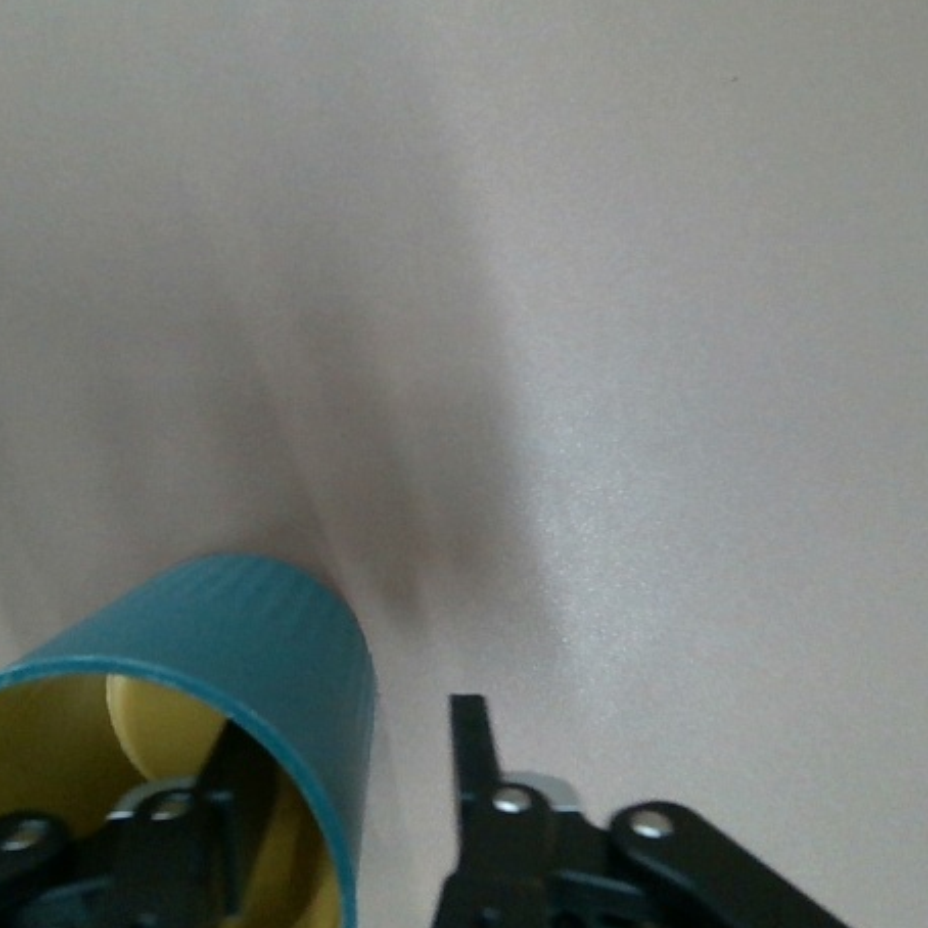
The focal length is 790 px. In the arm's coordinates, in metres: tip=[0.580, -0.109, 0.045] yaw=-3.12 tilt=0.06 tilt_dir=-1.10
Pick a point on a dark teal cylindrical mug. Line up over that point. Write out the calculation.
Dark teal cylindrical mug: at (117, 704)
Spot straight below the gripper: (359, 738)
Offset right in the picture ≈ -0.068 m
Offset up in the picture ≈ -0.009 m, ignoring height (the point only appears above the landing spot because of the viewpoint)
Picture right, in the arm's axes = (cos(yaw), sin(yaw)) = (cos(-3.12), sin(-3.12)) = (-1.000, -0.022)
Picture up, in the arm's axes = (-sin(yaw), cos(yaw)) = (0.022, -1.000)
Move = offset right * picture right + offset up * picture up = -0.068 * (-1.000, -0.022) + (-0.009) * (0.022, -1.000) = (0.068, 0.010) m
New position = tip + move = (0.580, -0.109) + (0.068, 0.010) = (0.648, -0.099) m
Distance to move = sqrt(0.068^2 + 0.010^2) = 0.069 m
Already lined up (within 0.02 m)? 0.069 >= 0.02, so no
